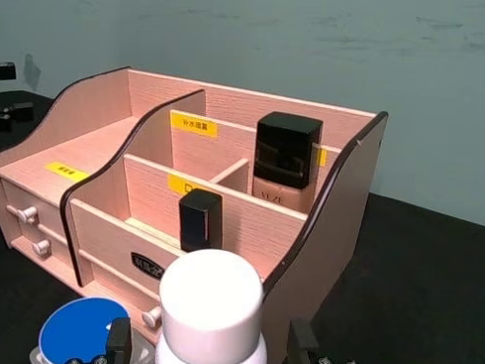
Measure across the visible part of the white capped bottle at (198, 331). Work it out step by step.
Physical span ≈ 3.4 cm
Edge pixels: (162, 333), (260, 328)
Apparent span = √((260 - 162)² + (333 - 328)²) = 98 px
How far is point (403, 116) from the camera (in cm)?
41.5
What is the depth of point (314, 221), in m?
0.221
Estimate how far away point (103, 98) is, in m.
0.418
